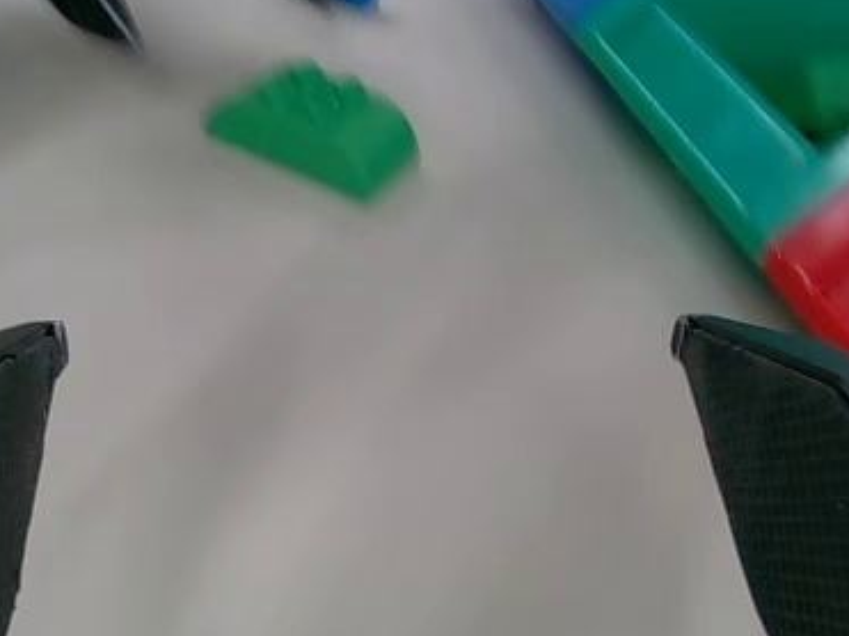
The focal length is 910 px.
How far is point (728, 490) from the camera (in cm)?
9.3
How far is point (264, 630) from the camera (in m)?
0.164
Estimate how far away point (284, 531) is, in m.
0.180
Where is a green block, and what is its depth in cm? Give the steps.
Pixel: (312, 122)
Opposite edges: (246, 91), (413, 164)
Size in the image = sqrt((413 - 246)**2 + (164 - 91)**2) = 182 px
Actual size ~ 5.6 cm
Distance = focal length * actual size / size in the image = 910 * 5.6 / 182 = 28.0 cm
